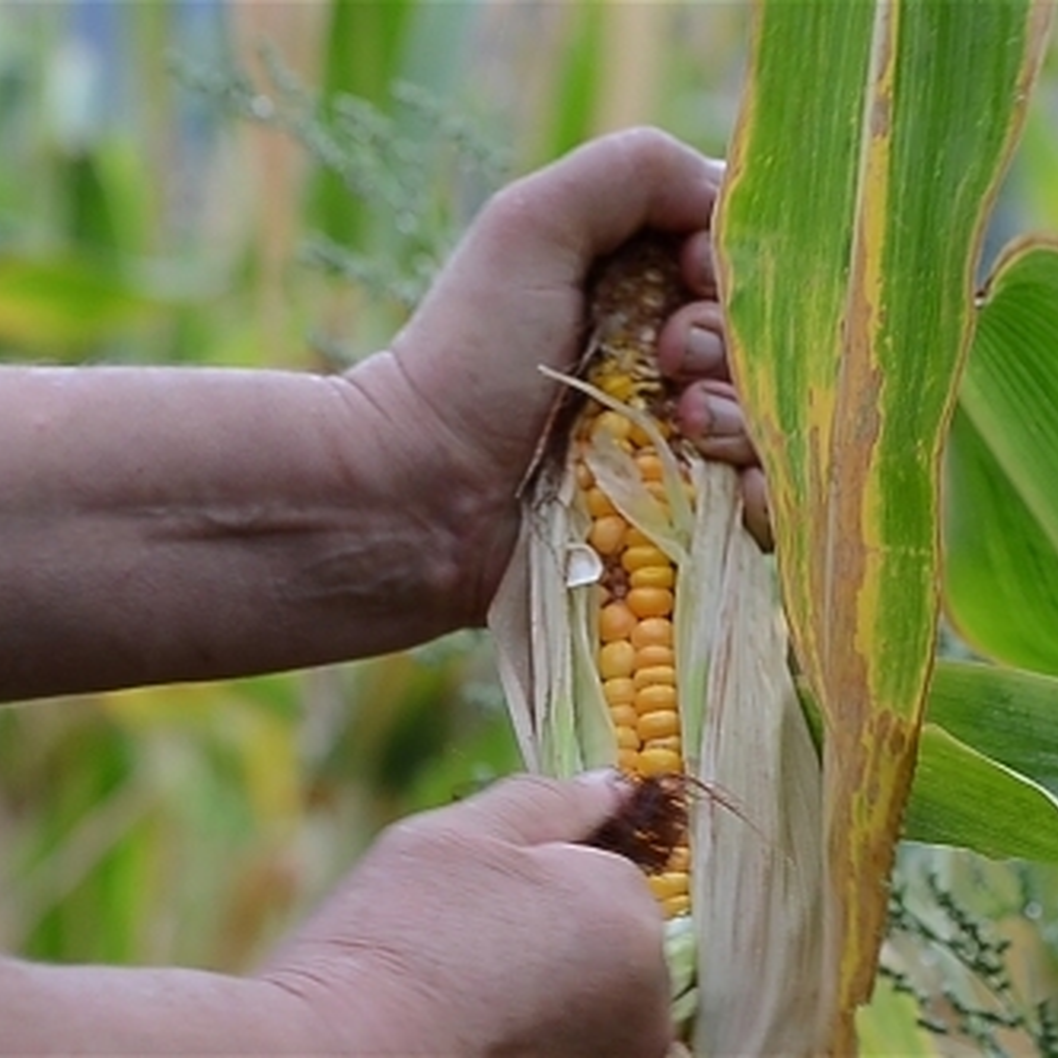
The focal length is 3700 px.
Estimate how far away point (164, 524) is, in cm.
101.8
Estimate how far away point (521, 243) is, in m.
0.996
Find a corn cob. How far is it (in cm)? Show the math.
Location: (623, 540)
Edges: (623, 253), (667, 916)
Size in the image = sqrt((667 - 623)^2 + (916 - 253)^2) = 664 px
Real size ≈ 17.0 cm
Distance from the camera = focal length * real size / size in the image = 3700 * 17.0 / 664 = 94.7 cm
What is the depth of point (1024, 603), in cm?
102.8
